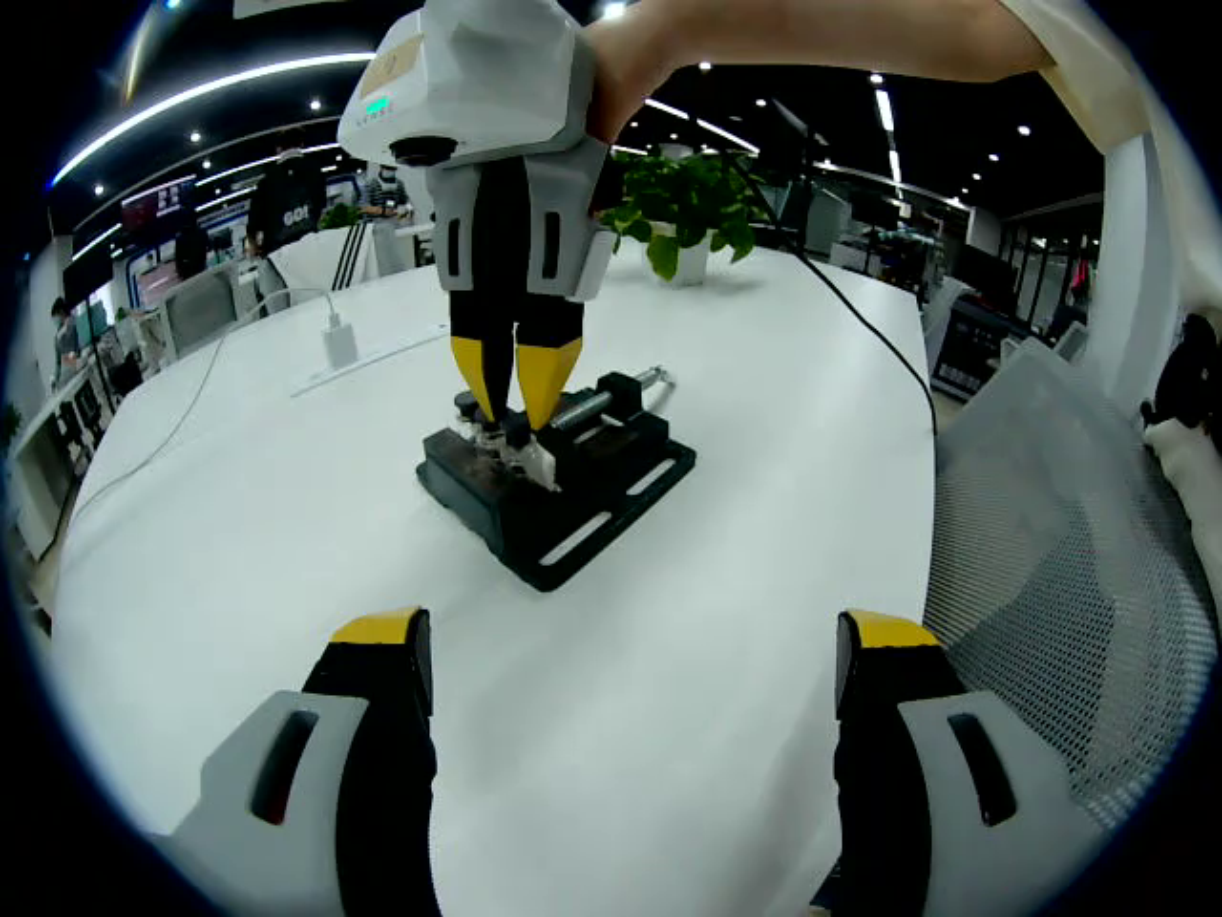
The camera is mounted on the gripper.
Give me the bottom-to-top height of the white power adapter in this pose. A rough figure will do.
The white power adapter stands 5 centimeters high.
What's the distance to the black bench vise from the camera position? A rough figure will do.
From the viewpoint of this photo, the black bench vise is 25 centimeters away.
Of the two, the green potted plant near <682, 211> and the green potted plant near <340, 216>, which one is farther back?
Of the green potted plant near <682, 211> and the green potted plant near <340, 216>, the camera is farther from the green potted plant near <340, 216>.
